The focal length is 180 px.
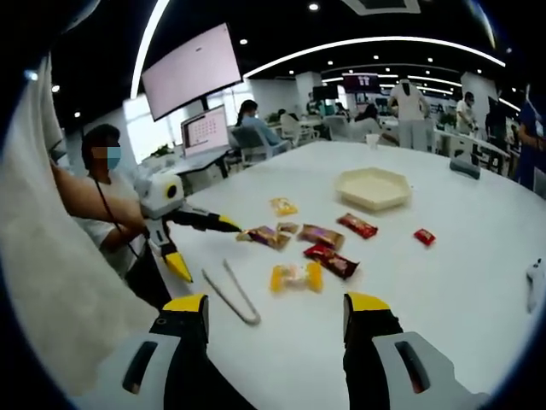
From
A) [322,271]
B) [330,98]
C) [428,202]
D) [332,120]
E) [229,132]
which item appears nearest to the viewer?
[322,271]

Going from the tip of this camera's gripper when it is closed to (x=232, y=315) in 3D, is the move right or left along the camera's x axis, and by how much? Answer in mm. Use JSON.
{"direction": "left", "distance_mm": 72}

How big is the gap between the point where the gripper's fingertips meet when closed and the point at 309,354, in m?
0.11

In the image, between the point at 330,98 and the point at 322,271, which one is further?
the point at 330,98

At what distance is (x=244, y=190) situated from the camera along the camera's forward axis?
609 millimetres

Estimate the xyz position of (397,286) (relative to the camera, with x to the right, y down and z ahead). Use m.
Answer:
(0.172, 0.107, 0.200)

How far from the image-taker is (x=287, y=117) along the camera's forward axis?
3.11 metres

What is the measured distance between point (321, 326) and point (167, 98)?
1113mm

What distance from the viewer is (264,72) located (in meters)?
4.41

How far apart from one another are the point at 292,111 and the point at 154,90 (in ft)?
19.20

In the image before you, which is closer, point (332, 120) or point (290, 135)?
point (332, 120)

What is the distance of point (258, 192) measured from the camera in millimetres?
568

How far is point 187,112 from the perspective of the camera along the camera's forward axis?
3760mm

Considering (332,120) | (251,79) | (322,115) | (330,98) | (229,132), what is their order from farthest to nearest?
(251,79)
(322,115)
(330,98)
(332,120)
(229,132)

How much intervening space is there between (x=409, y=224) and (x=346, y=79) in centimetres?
297.0

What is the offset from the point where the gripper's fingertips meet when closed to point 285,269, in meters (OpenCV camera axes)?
(0.002, 0.030, 0.128)

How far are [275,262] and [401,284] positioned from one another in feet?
0.68

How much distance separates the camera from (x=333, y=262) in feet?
0.84

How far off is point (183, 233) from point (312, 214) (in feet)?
1.09

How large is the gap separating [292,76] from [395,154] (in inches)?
248.53

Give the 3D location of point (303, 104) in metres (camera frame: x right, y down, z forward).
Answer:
(0.915, -3.636, 5.338)

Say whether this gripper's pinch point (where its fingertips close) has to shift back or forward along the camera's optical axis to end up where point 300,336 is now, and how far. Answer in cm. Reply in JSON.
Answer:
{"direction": "forward", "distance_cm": 5.0}

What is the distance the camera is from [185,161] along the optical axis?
869mm

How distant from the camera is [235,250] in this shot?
13.46 inches

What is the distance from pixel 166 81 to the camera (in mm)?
639

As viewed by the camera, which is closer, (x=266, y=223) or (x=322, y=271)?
(x=322, y=271)

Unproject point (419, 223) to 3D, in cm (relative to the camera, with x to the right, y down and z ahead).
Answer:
(30.3, 2.5, 29.5)
